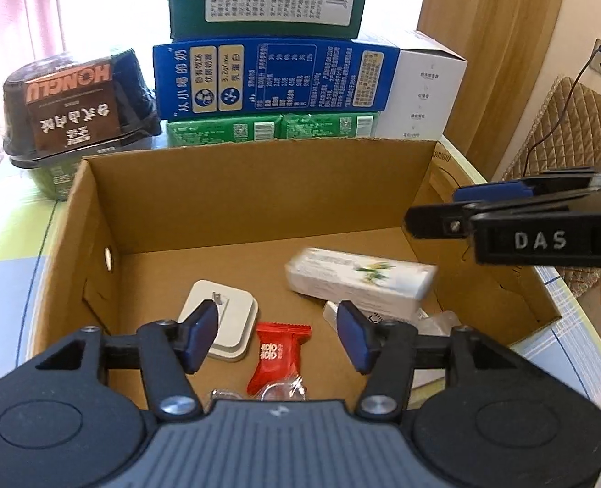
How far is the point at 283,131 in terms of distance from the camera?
373mm

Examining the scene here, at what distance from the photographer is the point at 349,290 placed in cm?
27.3

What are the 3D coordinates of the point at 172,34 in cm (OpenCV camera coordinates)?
(-11.9, -19.7, 26.5)

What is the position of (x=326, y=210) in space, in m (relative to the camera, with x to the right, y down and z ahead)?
(0.026, -0.033, 0.339)

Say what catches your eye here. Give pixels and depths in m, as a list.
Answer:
- red sachet [274,360]: 0.253 m
- cardboard box [139,225]: 0.289 m

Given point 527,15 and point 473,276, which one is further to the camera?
point 527,15

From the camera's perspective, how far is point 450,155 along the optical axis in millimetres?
293

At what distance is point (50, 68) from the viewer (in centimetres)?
24.7

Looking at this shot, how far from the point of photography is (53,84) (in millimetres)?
245

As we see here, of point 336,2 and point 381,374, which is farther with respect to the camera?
point 336,2

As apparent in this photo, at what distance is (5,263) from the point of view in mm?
275

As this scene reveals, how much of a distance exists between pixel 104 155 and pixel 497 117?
85.3 cm

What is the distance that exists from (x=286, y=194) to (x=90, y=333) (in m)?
0.242

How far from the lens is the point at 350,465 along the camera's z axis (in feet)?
0.155

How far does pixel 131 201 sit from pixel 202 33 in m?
0.171

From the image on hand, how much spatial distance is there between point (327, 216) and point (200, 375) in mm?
194

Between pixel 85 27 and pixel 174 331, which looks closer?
pixel 174 331

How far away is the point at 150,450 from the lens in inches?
1.84
